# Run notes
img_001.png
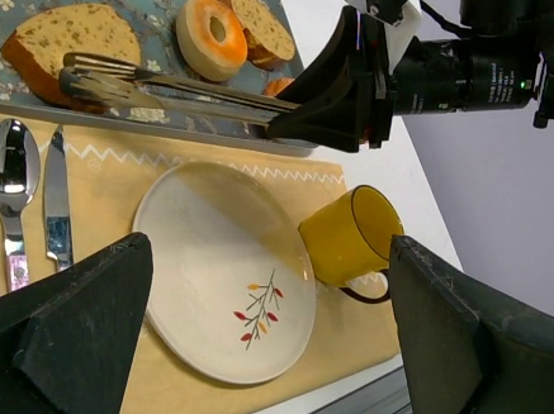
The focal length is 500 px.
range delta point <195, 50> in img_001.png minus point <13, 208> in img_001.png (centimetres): 16.0
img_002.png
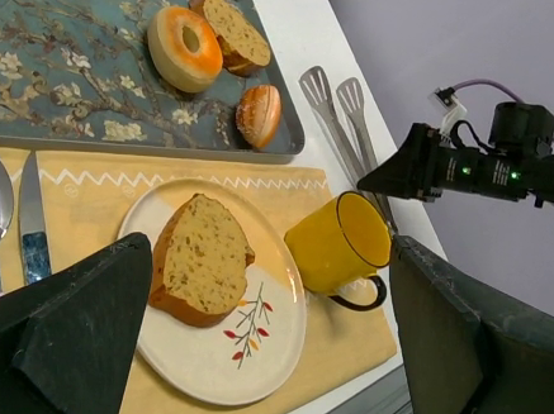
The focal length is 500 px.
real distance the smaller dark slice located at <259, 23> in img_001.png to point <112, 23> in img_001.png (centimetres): 22.6
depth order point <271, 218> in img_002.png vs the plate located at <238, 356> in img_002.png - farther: point <271, 218> in img_002.png
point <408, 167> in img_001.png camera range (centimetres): 83.5
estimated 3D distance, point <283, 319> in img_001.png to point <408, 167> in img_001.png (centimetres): 45.4
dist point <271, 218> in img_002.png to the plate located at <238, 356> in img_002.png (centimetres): 16.6
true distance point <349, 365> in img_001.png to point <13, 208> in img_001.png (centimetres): 35.6
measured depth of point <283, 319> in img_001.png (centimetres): 47.5
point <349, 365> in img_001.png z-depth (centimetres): 52.4
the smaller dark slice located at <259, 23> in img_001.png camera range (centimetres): 61.5
